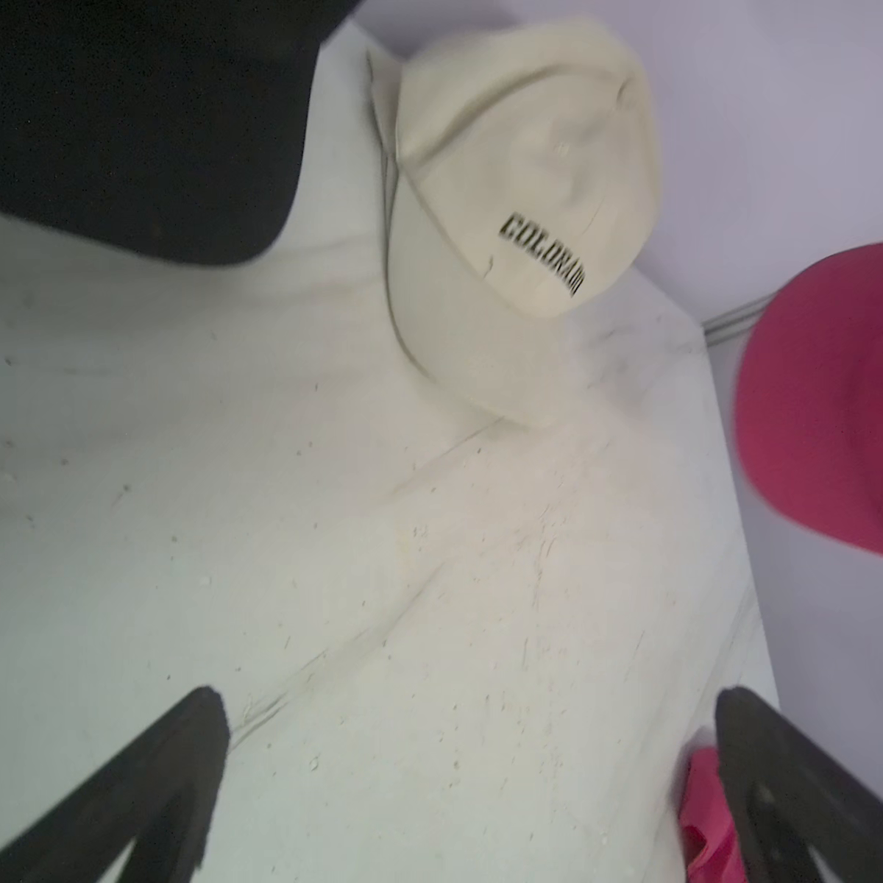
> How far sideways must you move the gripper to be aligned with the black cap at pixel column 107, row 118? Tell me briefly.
From here, 12.5 cm to the left.
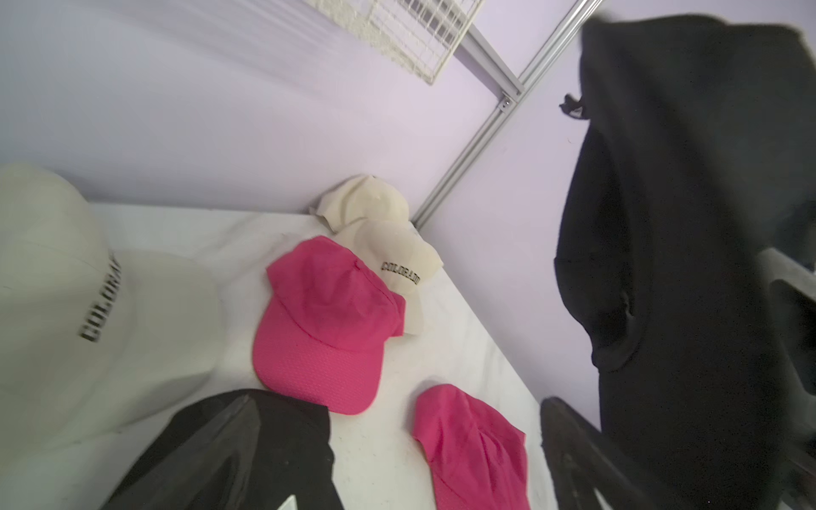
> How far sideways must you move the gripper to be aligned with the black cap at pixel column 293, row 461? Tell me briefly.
From here, 8.8 cm to the left.
